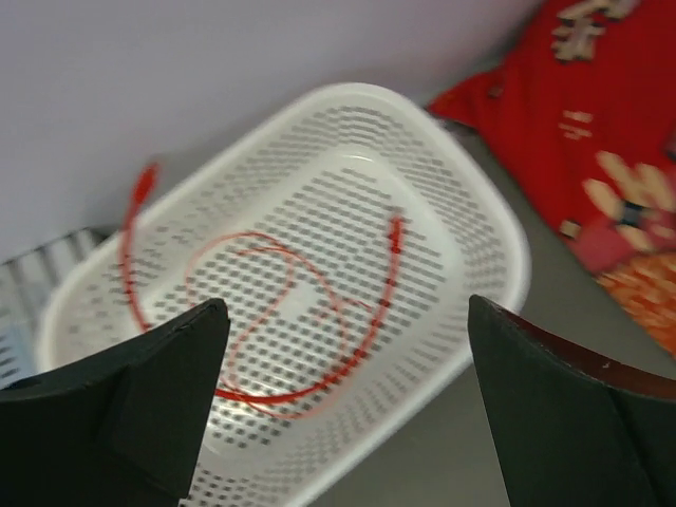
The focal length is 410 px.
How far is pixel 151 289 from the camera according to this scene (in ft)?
1.259

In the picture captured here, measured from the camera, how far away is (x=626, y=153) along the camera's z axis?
0.336 meters

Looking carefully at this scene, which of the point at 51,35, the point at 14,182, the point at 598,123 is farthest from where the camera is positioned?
the point at 598,123

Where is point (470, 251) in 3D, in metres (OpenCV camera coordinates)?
(0.116, -0.002, 0.378)

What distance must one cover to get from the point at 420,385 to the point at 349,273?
0.428 feet

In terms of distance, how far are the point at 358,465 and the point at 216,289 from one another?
209 millimetres

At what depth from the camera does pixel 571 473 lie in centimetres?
7.9

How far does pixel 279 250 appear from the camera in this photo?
1.308ft

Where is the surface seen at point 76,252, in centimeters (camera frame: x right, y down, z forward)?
(-25.8, -0.1, 39.6)

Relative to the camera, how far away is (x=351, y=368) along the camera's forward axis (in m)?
0.383

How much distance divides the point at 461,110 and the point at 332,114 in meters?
0.161

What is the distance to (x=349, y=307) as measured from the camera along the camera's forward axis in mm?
392

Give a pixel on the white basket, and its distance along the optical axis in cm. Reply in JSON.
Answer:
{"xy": [496, 227], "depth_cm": 33.0}

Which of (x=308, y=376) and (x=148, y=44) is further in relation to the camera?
(x=308, y=376)

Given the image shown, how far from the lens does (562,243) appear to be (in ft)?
1.359

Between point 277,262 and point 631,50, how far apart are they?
0.338m

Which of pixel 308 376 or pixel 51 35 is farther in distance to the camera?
pixel 308 376

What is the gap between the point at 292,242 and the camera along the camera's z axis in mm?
400
